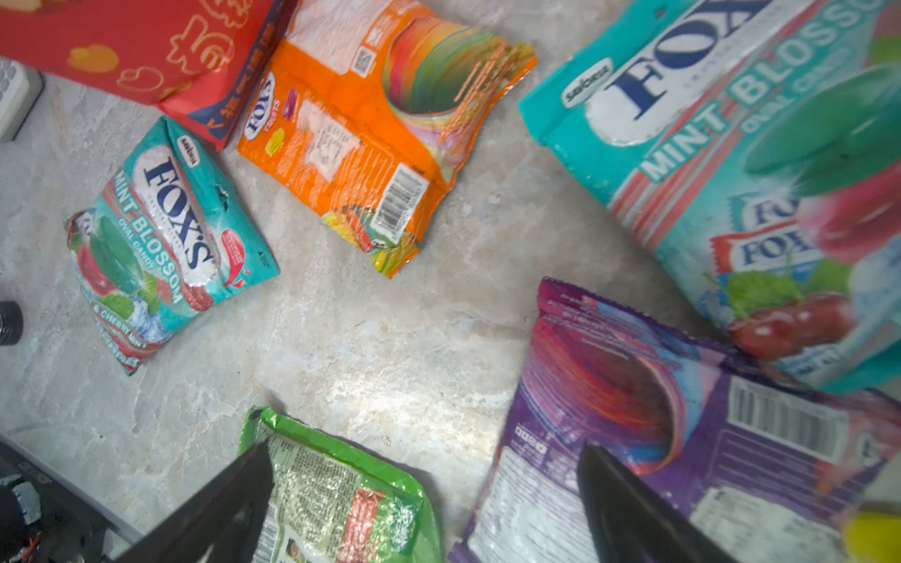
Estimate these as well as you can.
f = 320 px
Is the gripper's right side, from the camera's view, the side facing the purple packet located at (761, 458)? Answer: yes
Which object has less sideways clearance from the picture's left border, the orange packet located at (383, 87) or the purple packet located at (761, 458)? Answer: the orange packet
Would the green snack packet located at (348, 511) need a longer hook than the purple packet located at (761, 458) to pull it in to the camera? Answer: yes
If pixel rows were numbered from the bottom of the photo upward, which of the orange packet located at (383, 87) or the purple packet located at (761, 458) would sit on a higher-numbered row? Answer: the orange packet
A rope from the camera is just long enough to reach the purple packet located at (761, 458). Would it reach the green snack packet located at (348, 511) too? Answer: no
